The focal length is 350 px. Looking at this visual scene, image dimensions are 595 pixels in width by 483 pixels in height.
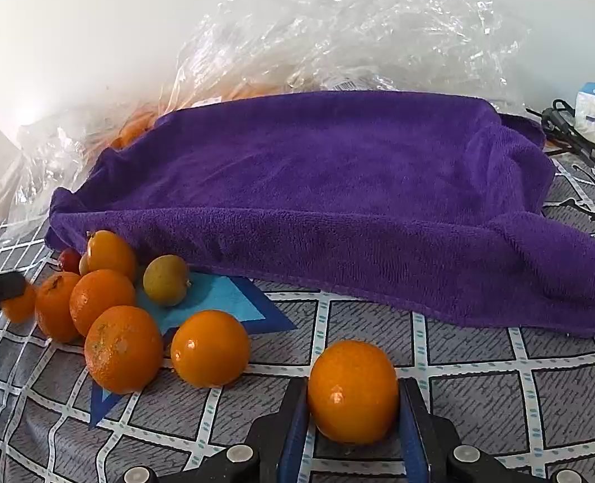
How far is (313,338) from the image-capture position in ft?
0.47

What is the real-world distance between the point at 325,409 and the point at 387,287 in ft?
0.22

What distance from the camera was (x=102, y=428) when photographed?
12.3 centimetres

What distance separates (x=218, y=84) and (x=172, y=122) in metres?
0.09

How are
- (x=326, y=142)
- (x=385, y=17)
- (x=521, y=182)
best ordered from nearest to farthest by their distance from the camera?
(x=521, y=182) < (x=326, y=142) < (x=385, y=17)

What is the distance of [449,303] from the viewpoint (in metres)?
0.13

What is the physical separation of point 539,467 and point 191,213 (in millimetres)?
190

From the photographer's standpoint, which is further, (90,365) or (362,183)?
(362,183)

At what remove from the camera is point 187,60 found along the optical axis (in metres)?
0.41

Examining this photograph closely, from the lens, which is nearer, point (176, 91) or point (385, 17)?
point (385, 17)

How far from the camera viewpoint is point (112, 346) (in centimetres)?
12.8

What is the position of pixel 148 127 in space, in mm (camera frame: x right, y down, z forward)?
(-216, -168, 445)

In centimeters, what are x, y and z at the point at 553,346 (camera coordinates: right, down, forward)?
(10.7, 4.1, 11.0)

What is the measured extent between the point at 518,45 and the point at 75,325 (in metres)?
0.47

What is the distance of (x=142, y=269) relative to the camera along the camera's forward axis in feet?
0.67

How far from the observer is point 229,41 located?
0.39m

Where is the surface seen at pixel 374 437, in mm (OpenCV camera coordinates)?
(23, 61, 93)

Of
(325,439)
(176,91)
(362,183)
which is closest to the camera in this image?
(325,439)

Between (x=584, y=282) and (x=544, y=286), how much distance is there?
0.69 inches

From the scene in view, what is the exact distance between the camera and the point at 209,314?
0.438 ft

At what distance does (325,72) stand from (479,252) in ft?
0.99

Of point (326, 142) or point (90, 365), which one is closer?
point (90, 365)

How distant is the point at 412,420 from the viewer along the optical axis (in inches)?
3.14
